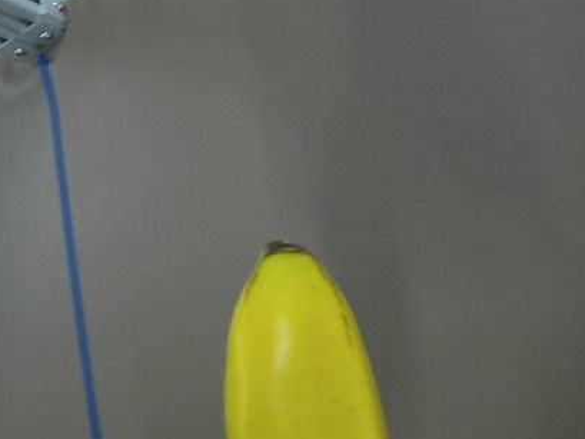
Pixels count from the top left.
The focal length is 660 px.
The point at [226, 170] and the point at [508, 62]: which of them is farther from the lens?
The point at [226, 170], by depth.
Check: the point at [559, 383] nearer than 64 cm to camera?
yes
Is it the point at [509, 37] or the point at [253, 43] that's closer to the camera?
The nearer one is the point at [509, 37].
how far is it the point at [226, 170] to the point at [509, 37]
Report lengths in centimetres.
The distance is about 18.6 cm.
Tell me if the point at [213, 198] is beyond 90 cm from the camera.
no
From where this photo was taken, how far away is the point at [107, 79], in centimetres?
About 49.3 cm from the camera.
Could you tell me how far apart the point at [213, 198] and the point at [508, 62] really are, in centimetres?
It's about 19.5 cm.
